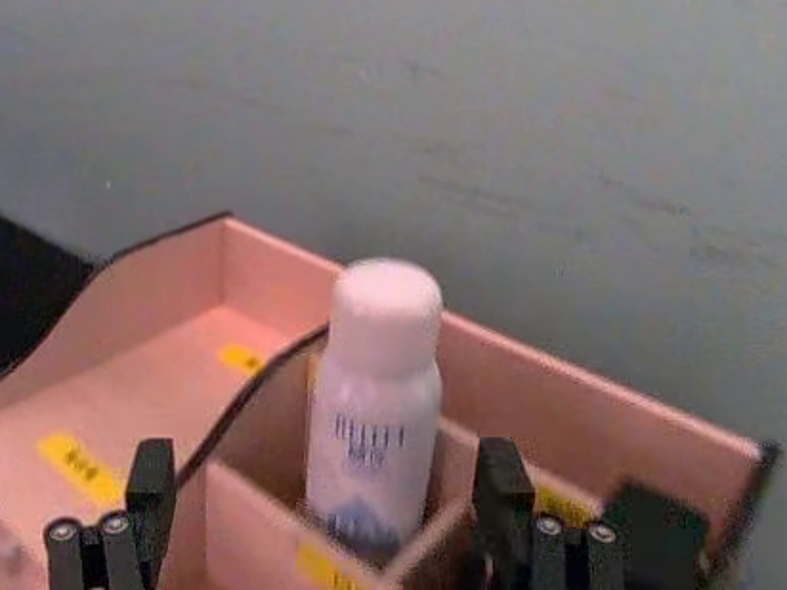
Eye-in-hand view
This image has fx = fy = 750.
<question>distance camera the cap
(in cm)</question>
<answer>~23.3 centimeters.</answer>
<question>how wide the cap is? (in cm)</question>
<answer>~3.3 centimeters.</answer>
